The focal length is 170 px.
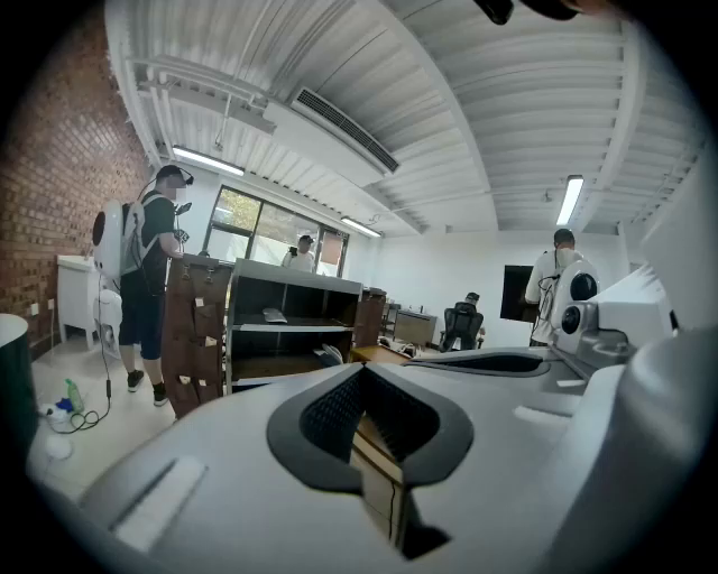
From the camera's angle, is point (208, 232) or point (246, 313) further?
point (208, 232)

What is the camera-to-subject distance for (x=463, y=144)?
1.454 metres

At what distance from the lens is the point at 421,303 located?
3.827 meters

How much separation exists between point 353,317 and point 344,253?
12.785ft

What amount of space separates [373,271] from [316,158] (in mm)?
3576

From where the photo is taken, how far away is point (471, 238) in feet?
10.694

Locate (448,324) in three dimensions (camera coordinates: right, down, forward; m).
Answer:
(1.211, 0.575, 2.122)

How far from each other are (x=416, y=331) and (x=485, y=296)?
5.198 ft

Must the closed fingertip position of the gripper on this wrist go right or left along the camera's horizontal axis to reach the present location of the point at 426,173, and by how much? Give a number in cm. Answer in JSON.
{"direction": "right", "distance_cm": 99.9}

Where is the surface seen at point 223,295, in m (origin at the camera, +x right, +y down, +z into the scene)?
(-0.601, 0.057, 0.631)

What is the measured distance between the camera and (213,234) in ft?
8.730

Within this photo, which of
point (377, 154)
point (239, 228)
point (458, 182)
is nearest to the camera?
point (377, 154)

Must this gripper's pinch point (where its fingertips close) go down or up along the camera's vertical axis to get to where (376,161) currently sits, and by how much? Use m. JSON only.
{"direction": "up", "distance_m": 1.602}

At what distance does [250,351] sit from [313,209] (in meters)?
3.548

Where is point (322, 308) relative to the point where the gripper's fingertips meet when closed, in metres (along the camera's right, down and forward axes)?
(-0.324, 0.171, 1.305)

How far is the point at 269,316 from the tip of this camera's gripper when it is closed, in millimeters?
937

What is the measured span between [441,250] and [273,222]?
395.6 cm

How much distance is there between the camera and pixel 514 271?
1732 millimetres

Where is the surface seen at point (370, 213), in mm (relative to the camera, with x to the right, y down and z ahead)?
(275, -1689, 3947)

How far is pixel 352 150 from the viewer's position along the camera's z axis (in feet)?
5.462

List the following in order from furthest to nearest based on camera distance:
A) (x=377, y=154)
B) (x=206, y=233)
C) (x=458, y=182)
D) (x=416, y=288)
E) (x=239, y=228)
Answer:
1. (x=416, y=288)
2. (x=239, y=228)
3. (x=206, y=233)
4. (x=458, y=182)
5. (x=377, y=154)

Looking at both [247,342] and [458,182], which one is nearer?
[247,342]

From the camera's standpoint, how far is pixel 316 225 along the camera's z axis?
430.3 centimetres

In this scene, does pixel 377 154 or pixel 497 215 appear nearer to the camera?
pixel 377 154

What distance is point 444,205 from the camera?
9.456ft

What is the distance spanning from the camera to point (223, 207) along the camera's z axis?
2727mm

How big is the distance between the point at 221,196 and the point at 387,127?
3.323m
